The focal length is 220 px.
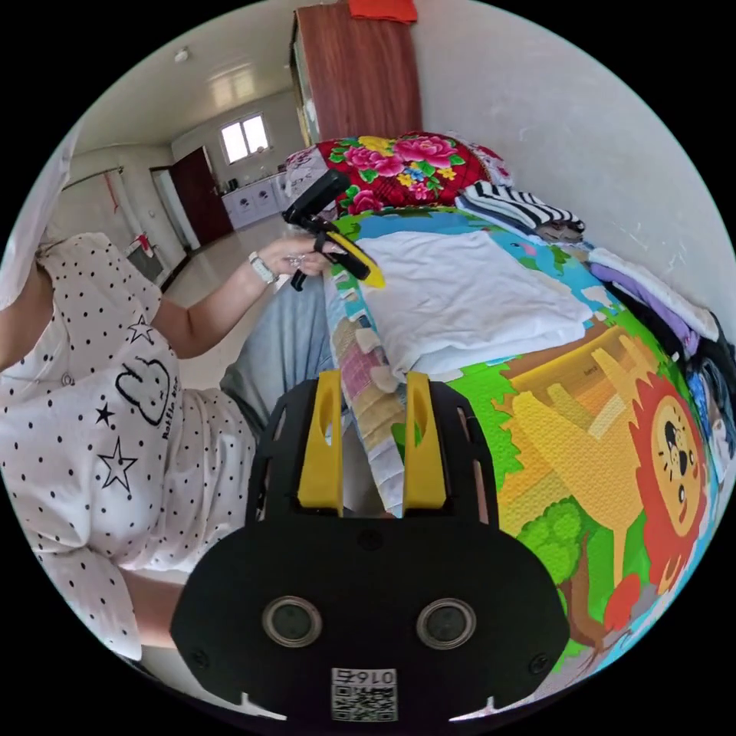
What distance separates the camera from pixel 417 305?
0.355m

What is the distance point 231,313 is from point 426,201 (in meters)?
0.898

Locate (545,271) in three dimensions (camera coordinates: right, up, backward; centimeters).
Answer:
(47.9, 28.2, -43.6)

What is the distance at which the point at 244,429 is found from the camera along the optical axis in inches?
16.06

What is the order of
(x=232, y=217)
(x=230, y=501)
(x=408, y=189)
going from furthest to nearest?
1. (x=232, y=217)
2. (x=408, y=189)
3. (x=230, y=501)

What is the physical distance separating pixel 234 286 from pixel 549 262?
832mm

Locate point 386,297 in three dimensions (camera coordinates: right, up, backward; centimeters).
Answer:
(2.9, 14.3, -38.6)

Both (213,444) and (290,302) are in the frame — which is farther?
(290,302)

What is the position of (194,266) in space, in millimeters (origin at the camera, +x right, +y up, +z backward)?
(-3227, 1970, -2883)

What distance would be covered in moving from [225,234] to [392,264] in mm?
5130

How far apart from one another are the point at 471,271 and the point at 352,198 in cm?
62.1

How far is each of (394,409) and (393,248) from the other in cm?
39.5

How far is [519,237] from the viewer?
57.2cm

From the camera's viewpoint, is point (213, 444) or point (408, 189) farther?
point (408, 189)

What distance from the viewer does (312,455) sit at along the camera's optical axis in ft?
0.237

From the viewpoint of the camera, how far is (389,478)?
0.222m

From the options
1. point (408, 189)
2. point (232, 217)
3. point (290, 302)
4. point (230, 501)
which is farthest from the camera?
point (232, 217)

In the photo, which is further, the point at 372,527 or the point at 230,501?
the point at 230,501

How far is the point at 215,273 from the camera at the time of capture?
245.0 cm

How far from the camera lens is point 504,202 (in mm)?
557

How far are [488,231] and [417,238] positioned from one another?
37.2cm

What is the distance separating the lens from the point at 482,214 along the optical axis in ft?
2.221

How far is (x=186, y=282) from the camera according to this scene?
2.538 metres
